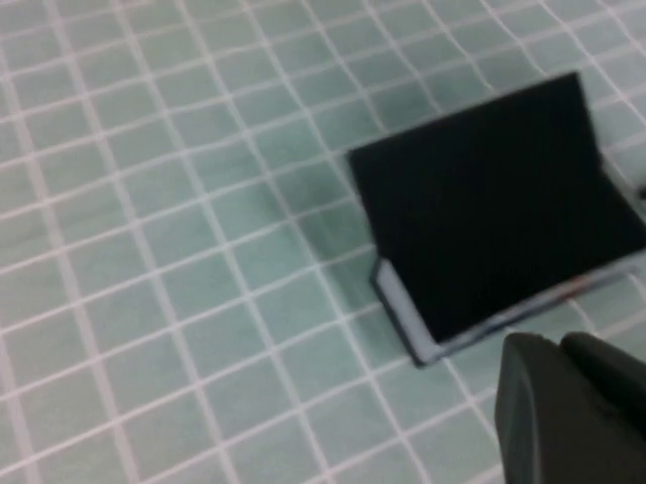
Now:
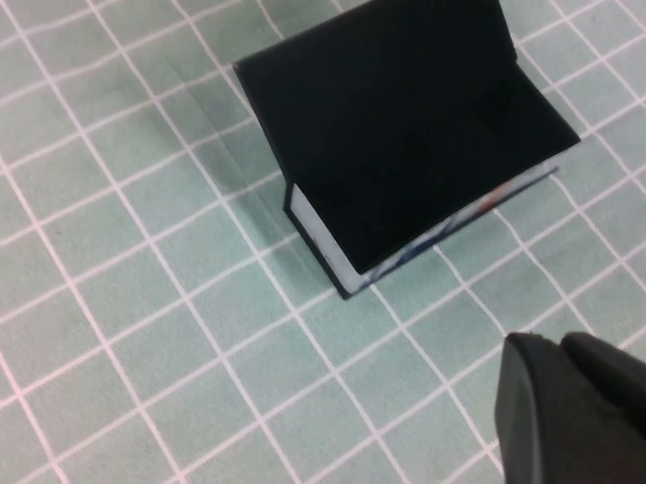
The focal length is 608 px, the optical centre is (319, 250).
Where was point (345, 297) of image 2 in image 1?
[419, 366]
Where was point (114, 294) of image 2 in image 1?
[211, 340]
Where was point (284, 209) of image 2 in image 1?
[369, 280]
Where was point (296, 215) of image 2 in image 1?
[380, 286]
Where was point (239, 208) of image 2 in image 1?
[329, 275]
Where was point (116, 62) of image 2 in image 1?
[241, 142]
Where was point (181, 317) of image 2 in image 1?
[266, 367]
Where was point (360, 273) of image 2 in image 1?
[438, 345]
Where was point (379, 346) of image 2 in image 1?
[448, 419]
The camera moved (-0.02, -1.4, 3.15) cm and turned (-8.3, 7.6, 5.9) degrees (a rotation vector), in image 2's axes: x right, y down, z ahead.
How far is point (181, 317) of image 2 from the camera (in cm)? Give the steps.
Same point in image 1: (266, 367)
Lens distortion: small
With the camera's turn undone = (266, 367) rotated by (8.3, -7.6, -5.9) degrees = (193, 288)
Parallax in y = 288 − 317 = -29 px
Pixels from centre = 288 − 250 = 38 px
Depth = (focal length × move down − pixels from centre × move ahead) / parallax = (608 × (-1.4) − 38 × 3.15) / (-29) = (-851.2 − 119.7) / (-29) = -970.9 / (-29) = 33.5 cm
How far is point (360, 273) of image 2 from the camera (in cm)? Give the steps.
Same point in image 1: (438, 345)
Lens distortion: small
With the camera's turn undone = (438, 345) rotated by (8.3, -7.6, -5.9) degrees = (359, 247)
Parallax in y = 247 − 273 = -26 px
Pixels from centre = 247 − 250 = -3 px
Depth = (focal length × move down − pixels from centre × move ahead) / parallax = (608 × (-1.4) − (-3) × 3.15) / (-26) = (-851.2 − (-9.45)) / (-26) = -841.75 / (-26) = 32.4 cm
